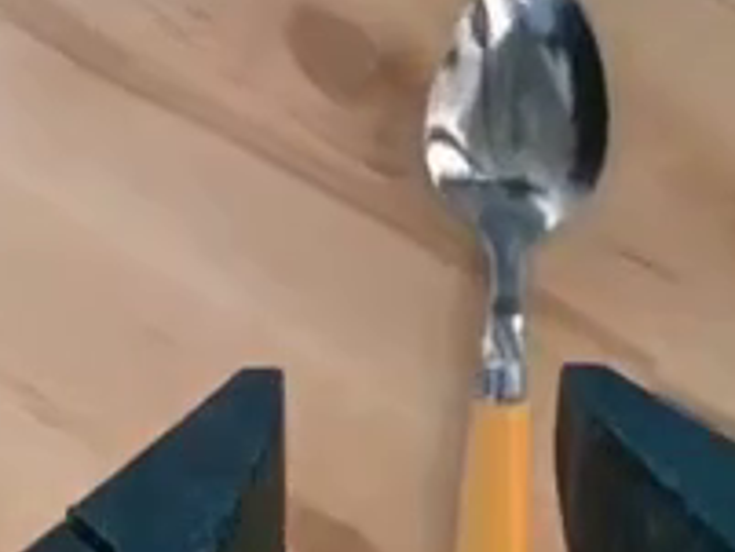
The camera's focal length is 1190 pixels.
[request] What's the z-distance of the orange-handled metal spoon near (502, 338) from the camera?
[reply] 28.6 centimeters.
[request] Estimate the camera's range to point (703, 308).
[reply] 28.4 centimeters.
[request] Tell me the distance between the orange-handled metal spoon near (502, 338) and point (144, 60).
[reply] 11.0 centimeters.
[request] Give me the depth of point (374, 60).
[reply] 28.1 centimeters.
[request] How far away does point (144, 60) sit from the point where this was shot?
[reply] 28.6 centimeters.
